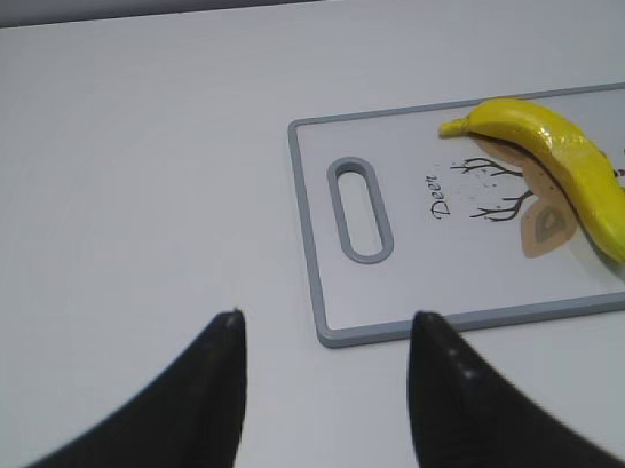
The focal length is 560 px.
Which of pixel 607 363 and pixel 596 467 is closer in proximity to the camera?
pixel 596 467

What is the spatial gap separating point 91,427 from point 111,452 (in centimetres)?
31.9

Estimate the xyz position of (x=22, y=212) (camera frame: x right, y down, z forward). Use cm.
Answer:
(-24.0, -1.8, 47.1)

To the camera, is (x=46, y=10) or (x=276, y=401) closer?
(x=276, y=401)

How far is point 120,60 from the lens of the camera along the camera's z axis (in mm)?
602

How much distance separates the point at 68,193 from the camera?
18.92 inches

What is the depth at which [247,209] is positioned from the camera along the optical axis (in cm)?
45.8

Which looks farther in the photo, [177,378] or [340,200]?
[340,200]

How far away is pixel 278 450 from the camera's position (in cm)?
34.0

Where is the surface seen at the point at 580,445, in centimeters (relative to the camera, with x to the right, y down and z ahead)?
(3.4, 2.7, 7.3)

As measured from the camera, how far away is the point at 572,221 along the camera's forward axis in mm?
425

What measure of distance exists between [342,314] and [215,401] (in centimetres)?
30.0

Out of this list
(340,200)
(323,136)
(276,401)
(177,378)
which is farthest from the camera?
(323,136)

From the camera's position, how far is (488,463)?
0.236ft

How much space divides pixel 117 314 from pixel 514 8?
52.3cm

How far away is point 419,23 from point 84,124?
368mm

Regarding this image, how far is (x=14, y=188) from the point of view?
0.488 metres

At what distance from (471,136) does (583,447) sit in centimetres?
44.2

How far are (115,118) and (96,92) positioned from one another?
5.2 centimetres

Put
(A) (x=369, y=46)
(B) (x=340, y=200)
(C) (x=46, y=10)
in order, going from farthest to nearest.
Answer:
(C) (x=46, y=10) > (A) (x=369, y=46) > (B) (x=340, y=200)

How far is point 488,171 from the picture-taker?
0.462 meters

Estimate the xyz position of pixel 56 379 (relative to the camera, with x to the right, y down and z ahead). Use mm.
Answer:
(-167, 94, 376)

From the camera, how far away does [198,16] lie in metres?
0.648
